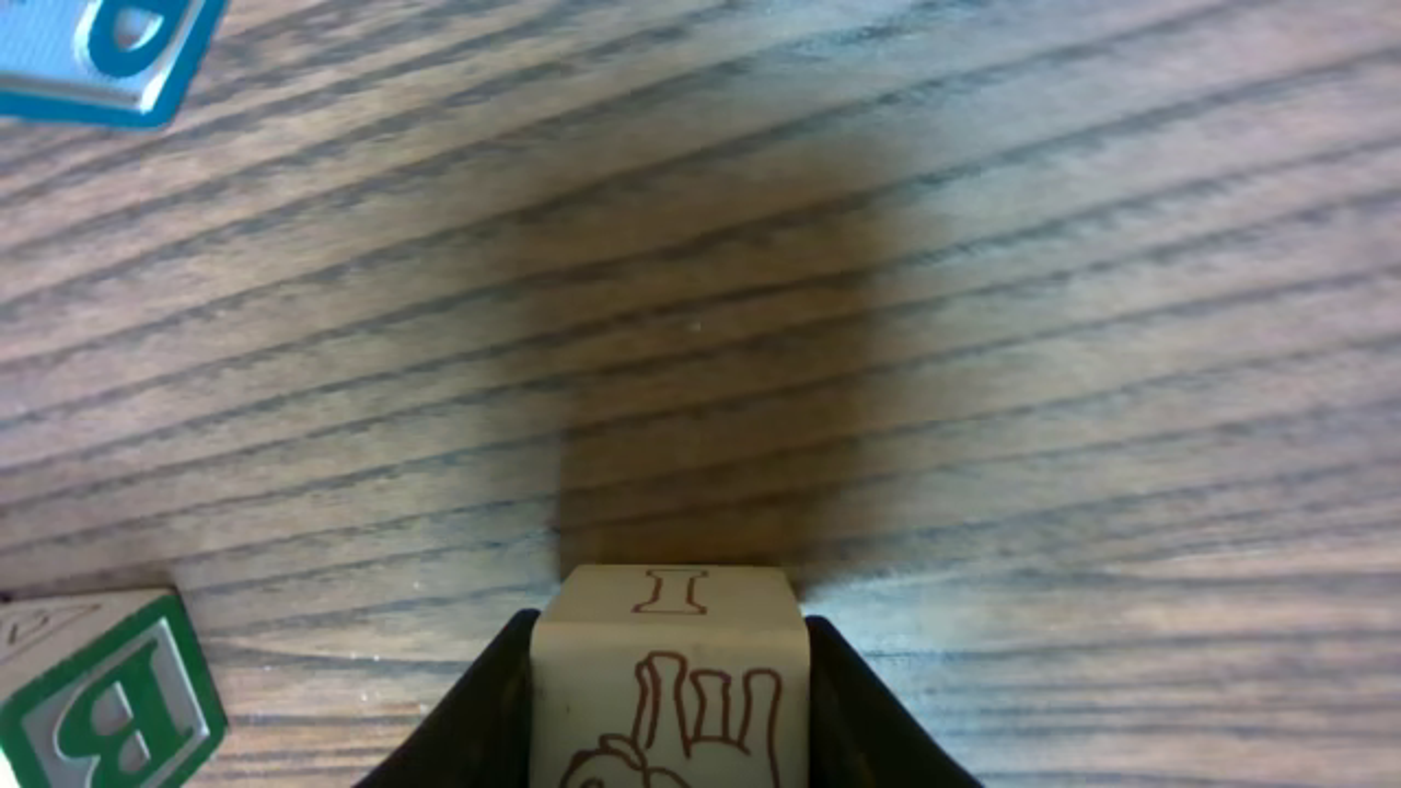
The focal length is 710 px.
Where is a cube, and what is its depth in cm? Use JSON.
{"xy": [668, 644], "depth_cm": 8.0}
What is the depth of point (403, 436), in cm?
10.3
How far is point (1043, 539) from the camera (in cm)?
9.9
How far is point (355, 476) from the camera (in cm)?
10.6
